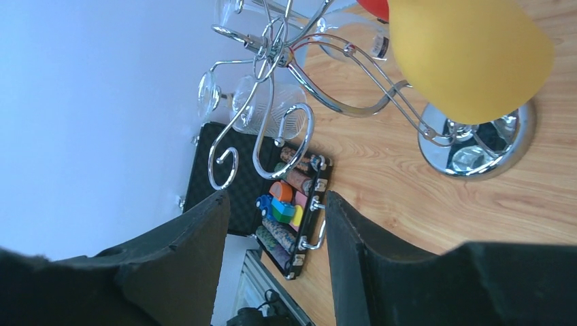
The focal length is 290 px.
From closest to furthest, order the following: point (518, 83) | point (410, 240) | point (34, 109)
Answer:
point (518, 83), point (410, 240), point (34, 109)

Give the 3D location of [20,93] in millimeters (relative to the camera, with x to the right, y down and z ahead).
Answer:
(-559, -143, 608)

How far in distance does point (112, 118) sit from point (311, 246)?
557 millimetres

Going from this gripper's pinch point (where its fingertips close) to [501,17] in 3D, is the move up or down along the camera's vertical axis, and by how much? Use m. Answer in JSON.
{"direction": "up", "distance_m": 0.110}

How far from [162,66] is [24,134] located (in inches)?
12.95

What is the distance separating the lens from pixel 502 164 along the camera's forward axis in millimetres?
356

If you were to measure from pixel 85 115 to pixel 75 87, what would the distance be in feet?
0.214

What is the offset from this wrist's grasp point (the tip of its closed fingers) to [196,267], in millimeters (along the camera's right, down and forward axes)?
(-23, 17, -54)

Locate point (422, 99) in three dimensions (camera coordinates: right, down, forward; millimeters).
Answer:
(226, -102, 479)

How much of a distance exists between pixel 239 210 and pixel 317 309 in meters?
0.339

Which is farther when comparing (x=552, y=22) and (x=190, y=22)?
(x=190, y=22)

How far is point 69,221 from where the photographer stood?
2.293ft

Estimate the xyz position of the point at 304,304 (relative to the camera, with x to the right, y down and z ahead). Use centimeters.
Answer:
(4.3, 32.6, 66.1)

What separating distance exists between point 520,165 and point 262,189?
595 mm

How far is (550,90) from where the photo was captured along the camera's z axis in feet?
1.101

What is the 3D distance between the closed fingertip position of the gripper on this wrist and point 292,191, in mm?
582

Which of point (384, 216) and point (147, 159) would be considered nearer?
point (384, 216)

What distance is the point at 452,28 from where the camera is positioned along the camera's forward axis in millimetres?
190

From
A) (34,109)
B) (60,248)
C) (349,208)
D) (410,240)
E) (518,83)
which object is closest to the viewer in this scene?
(349,208)

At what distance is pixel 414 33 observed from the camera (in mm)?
202

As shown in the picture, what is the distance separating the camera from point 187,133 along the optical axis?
78.5 cm

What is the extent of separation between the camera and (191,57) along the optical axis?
0.750 metres

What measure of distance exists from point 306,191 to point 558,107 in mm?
437

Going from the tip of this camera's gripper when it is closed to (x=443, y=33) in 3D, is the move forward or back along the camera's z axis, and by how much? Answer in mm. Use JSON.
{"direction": "forward", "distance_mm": 43}

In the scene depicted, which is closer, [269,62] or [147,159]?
[269,62]

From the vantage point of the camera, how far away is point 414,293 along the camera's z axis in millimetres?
46

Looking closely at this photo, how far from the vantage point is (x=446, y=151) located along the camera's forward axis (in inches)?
16.26
